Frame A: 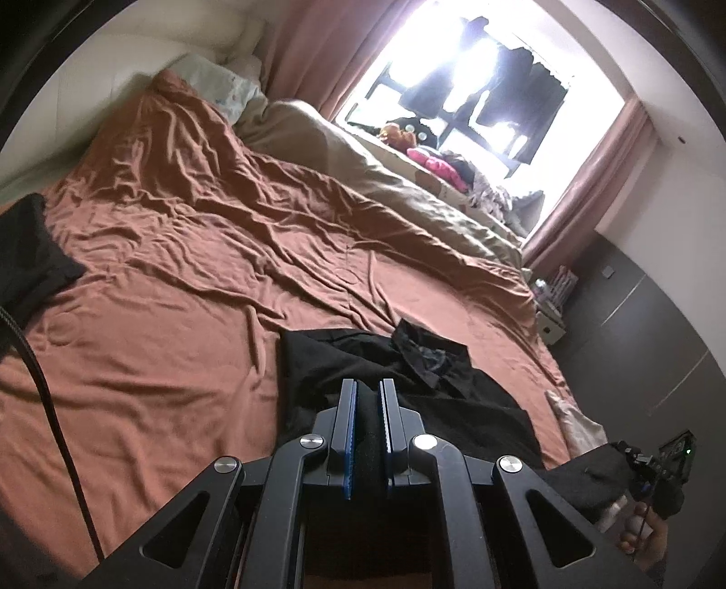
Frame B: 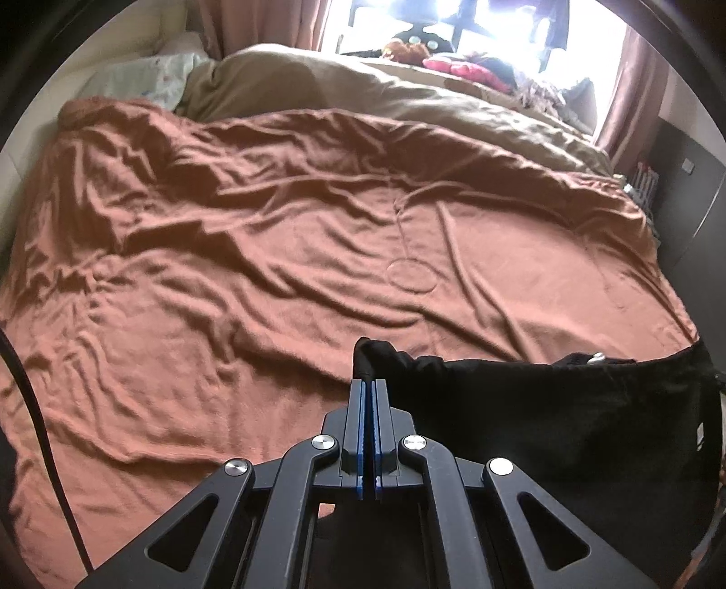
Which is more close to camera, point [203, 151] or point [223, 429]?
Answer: point [223, 429]
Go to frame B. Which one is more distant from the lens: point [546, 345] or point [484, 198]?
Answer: point [484, 198]
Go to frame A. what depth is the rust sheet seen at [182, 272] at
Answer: 362 mm
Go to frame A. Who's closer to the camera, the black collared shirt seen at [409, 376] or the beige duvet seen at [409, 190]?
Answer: the black collared shirt
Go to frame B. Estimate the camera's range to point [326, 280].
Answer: 272 mm
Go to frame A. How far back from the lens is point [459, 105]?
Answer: 1649 mm
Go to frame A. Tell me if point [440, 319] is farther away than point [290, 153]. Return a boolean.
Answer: false
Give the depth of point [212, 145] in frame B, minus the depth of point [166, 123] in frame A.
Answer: -71 mm
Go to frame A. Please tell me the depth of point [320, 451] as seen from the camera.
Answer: 73 mm
